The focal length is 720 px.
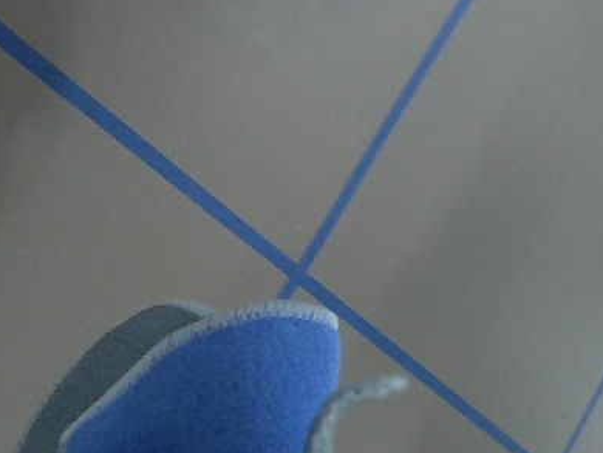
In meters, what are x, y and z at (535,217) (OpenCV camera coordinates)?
(0.189, -0.008, 0.601)

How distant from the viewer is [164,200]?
40.5 centimetres

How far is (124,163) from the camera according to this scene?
1.266 ft

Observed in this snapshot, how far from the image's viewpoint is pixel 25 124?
0.35 m

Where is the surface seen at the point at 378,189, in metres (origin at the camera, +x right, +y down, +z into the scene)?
(0.052, -0.025, 0.497)

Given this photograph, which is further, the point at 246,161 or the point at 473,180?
the point at 473,180

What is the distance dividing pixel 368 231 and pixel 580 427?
34.3 cm

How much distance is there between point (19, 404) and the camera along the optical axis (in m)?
0.38

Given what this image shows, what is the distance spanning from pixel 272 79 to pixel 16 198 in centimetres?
16.6

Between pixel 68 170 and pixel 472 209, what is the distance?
0.31 m

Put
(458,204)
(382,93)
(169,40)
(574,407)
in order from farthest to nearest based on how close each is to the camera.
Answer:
(574,407) > (458,204) > (382,93) > (169,40)

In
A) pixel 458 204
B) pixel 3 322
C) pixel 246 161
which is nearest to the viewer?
pixel 3 322

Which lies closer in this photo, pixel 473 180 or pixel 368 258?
pixel 368 258

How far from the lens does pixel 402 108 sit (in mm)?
496

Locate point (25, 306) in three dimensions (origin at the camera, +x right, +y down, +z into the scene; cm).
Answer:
(-14.5, 4.2, 36.9)

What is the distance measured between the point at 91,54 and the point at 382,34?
0.651 ft

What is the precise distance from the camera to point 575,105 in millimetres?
604

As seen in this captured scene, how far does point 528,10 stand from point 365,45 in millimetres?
158

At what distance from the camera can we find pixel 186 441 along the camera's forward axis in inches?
5.85

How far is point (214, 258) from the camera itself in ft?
1.42

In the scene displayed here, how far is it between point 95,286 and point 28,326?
0.134 ft

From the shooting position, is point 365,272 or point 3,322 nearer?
point 3,322

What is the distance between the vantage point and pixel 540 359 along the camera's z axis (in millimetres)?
641
